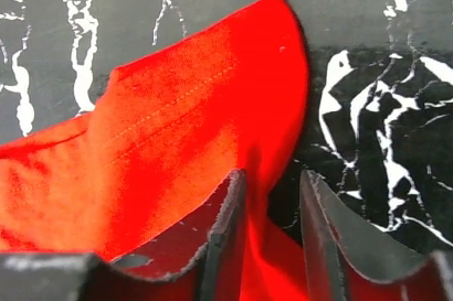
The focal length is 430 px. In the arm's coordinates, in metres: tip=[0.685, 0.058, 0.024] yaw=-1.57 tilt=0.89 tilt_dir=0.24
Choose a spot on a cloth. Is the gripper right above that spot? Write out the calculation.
Cloth: pixel (210, 106)
Spot straight below the gripper: (275, 179)
Offset right in the picture ≈ -0.023 m
Offset up in the picture ≈ 0.026 m
Picture right, in the arm's axes = (cos(yaw), sin(yaw)) = (cos(-1.57), sin(-1.57)) = (0.001, -1.000)
Picture up, in the arm's axes = (-sin(yaw), cos(yaw)) = (1.000, 0.001)
Move = offset right × picture right + offset up × picture up = -0.023 × (0.001, -1.000) + 0.026 × (1.000, 0.001) = (0.026, 0.023) m
New position = tip + move = (0.685, 0.058) + (0.026, 0.023) = (0.711, 0.081) m
Distance to move = √(0.026² + 0.023²) = 0.035 m
Lined up (within 0.02 m)? 0.035 ≥ 0.02, so no
